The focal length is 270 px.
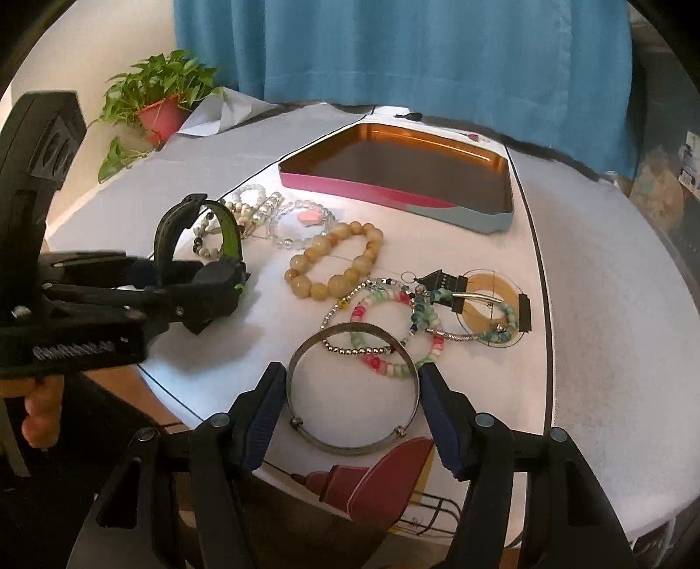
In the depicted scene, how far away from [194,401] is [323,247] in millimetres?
131

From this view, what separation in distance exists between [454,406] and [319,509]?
3.01 inches

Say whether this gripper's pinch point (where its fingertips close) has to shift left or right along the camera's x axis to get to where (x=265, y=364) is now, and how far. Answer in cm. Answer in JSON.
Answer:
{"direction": "left", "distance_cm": 4.6}

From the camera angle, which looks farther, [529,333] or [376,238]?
[376,238]

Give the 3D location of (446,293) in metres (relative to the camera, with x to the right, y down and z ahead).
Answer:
(0.061, -0.002, 0.165)

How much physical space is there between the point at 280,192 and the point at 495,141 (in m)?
0.492

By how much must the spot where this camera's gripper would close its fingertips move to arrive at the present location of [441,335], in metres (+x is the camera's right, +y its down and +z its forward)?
(0.050, -0.014, 0.015)

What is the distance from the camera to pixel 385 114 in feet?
1.822

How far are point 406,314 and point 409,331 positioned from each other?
0.012 meters

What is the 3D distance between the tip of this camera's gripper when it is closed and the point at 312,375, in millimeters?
21

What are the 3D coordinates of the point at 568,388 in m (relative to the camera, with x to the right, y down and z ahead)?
(0.129, 0.055, 0.113)

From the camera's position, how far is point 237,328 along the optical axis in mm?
148

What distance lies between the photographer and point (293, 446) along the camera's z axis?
0.105 meters

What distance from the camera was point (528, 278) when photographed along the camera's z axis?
0.570 feet

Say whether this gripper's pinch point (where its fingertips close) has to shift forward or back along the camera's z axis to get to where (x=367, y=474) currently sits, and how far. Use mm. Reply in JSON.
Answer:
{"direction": "back", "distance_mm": 33}

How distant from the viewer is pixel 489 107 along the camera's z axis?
0.397 m

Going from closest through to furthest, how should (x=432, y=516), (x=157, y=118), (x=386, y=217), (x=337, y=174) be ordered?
(x=432, y=516), (x=386, y=217), (x=337, y=174), (x=157, y=118)

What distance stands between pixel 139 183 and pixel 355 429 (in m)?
0.547

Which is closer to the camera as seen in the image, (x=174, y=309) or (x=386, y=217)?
(x=174, y=309)

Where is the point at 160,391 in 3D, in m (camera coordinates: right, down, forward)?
(-0.109, 0.055, 0.118)

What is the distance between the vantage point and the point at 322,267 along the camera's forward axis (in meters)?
0.181

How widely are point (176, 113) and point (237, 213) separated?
0.609 m

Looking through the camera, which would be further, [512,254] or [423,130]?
[423,130]

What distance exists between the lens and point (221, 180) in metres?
0.302

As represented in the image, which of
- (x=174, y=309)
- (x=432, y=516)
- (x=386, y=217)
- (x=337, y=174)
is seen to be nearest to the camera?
(x=432, y=516)

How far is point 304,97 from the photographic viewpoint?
0.595m

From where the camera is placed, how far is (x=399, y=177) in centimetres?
28.5
